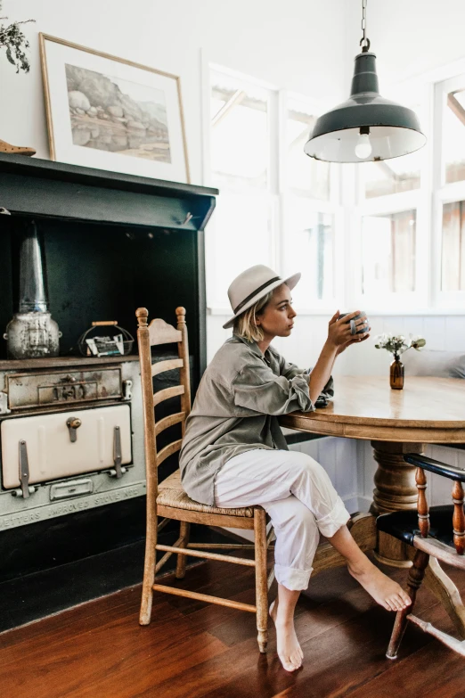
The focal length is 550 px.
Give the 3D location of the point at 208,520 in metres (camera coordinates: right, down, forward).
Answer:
(-0.09, 0.60, 1.95)

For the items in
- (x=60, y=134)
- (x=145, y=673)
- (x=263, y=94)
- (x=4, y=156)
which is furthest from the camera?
(x=263, y=94)

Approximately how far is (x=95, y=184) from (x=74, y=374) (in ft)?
2.82

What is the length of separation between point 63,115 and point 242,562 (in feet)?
6.91

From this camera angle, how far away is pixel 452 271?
337 cm

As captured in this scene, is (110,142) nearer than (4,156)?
No

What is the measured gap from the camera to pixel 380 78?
363 cm

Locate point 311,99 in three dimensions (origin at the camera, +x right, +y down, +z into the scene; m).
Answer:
(0.53, -1.67, 3.71)

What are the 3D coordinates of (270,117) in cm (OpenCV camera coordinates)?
(25, -151, 361)

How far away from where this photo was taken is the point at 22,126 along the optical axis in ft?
8.20

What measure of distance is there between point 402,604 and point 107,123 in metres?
2.44

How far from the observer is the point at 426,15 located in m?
3.34

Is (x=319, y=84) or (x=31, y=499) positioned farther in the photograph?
(x=319, y=84)

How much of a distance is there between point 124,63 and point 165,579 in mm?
2503

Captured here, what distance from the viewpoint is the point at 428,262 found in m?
3.43

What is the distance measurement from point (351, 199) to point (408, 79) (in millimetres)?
816

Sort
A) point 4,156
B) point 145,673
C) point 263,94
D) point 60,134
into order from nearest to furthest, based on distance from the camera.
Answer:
point 145,673 < point 4,156 < point 60,134 < point 263,94

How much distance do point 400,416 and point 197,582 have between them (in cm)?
123

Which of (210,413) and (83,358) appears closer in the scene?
(210,413)

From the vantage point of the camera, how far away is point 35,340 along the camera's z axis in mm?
2547

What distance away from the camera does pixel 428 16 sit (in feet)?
10.9

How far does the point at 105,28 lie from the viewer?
2.74m

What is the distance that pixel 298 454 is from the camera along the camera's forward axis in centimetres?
185
